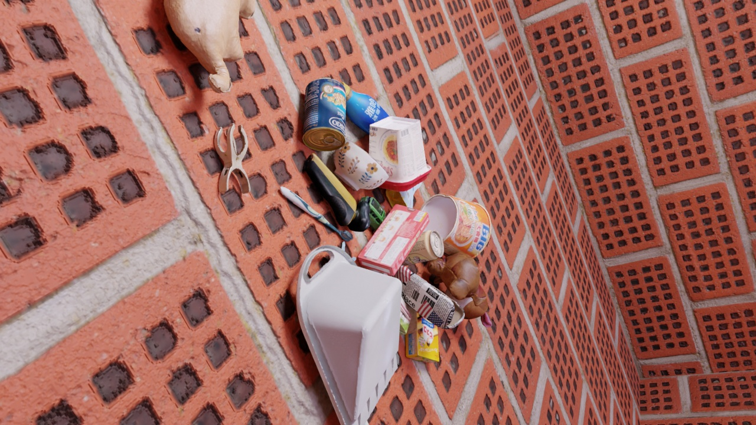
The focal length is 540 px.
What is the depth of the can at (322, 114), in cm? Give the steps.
Edges: (326, 78), (323, 151)
Real size across the line of sight ~ 13.2 cm
Apparent size = sqrt((326 - 323)**2 + (151 - 78)**2) = 73 px
Distance = focal length * real size / apparent size = 540 * 13.2 / 73 = 97.6 cm
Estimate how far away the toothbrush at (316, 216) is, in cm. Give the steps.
Edges: (280, 187), (351, 240)
Real size across the line of sight ~ 15.2 cm
Apparent size = sqrt((351 - 280)**2 + (240 - 187)**2) = 89 px
Distance = focal length * real size / apparent size = 540 * 15.2 / 89 = 92.2 cm
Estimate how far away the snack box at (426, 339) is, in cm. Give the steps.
Edges: (408, 306), (408, 358)
Real size across the line of sight ~ 10.8 cm
Apparent size = 358 - 306 = 52 px
Distance = focal length * real size / apparent size = 540 * 10.8 / 52 = 112.2 cm
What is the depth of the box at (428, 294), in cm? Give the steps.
Edges: (394, 276), (459, 323)
Real size across the line of sight ~ 15.6 cm
Apparent size = sqrt((459 - 394)**2 + (323 - 276)**2) = 80 px
Distance = focal length * real size / apparent size = 540 * 15.6 / 80 = 105.3 cm
